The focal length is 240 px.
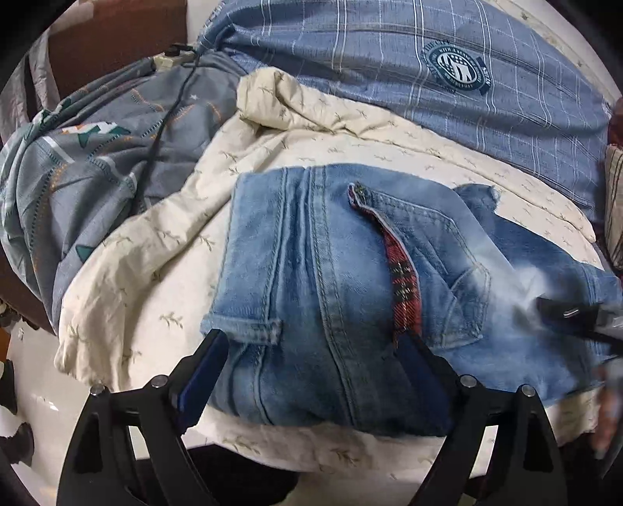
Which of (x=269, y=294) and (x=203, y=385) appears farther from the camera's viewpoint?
(x=269, y=294)

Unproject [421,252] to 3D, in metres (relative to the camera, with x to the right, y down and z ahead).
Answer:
(0.075, -0.010, 0.150)

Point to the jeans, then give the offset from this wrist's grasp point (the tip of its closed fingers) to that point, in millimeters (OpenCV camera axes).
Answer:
[335, 296], offset (14, -19, -4)

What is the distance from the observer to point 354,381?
0.108 m

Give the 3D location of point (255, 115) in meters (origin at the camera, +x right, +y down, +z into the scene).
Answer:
(-0.075, -0.208, 0.274)

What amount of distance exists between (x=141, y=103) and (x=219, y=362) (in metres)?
0.343

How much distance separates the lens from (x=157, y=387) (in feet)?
0.201

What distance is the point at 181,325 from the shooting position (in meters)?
0.156

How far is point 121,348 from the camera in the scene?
0.133m

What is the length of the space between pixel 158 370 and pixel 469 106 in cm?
58.5

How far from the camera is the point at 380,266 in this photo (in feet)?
0.448

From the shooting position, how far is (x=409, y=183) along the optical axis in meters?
0.177

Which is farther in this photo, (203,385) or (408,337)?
(408,337)

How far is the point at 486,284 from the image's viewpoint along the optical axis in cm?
16.2

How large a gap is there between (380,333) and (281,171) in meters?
0.138

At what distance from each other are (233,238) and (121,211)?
0.131 metres

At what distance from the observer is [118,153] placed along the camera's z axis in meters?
0.165

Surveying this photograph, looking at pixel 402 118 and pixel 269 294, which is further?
pixel 402 118
